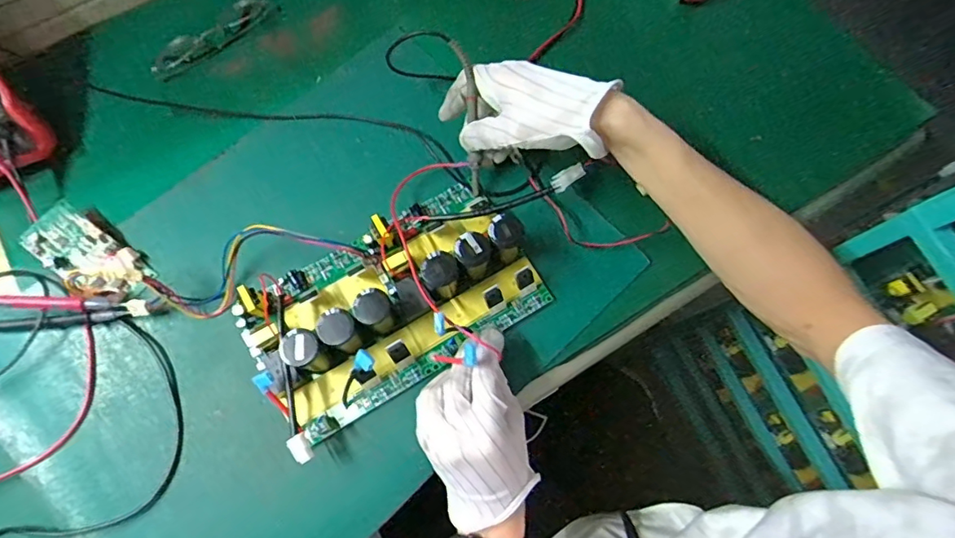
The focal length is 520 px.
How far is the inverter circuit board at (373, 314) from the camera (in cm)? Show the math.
Opposite edges: (251, 379), (525, 233)
True span ≈ 25.6 cm
Span in pixels = √((525 − 251)² + (379 − 233)²) = 310 px
Depth = focal length × true span / span in pixels = 520 × 25.6 / 310 = 42.9 cm
